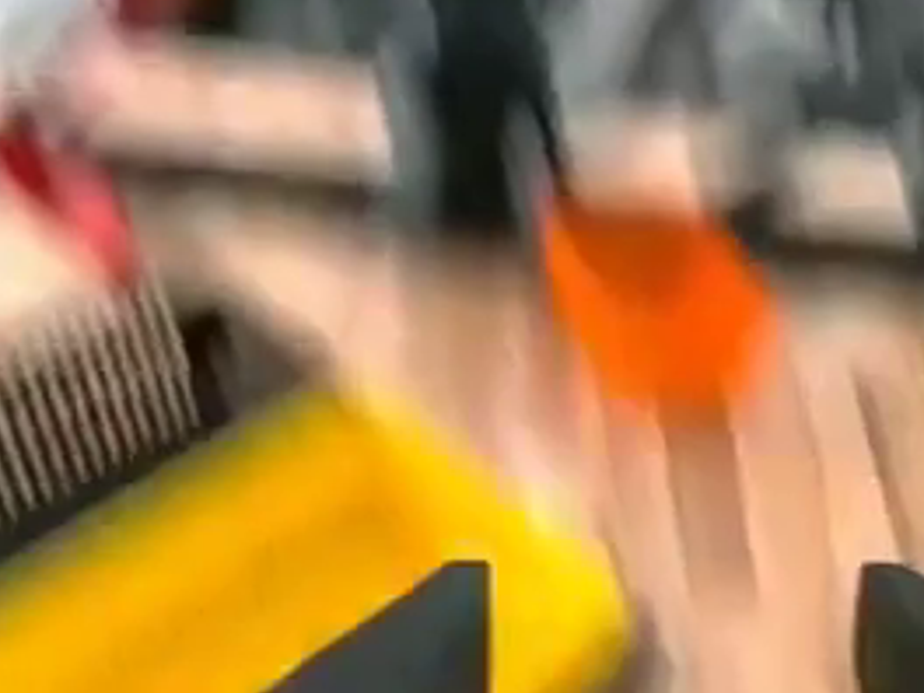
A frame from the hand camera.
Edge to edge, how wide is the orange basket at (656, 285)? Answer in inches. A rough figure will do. roughly 6 inches
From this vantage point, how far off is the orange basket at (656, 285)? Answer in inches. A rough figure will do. roughly 31 inches
